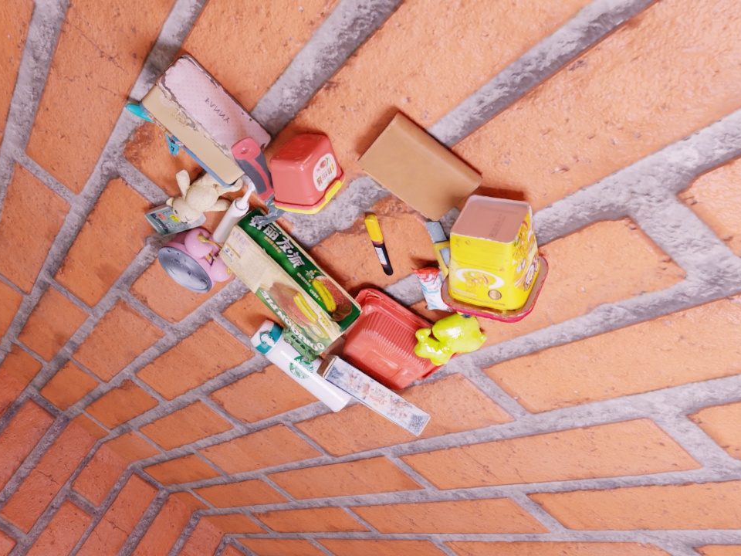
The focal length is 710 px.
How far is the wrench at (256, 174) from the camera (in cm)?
97.1
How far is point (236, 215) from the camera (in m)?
1.11
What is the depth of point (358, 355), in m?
1.27
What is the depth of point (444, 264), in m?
0.98
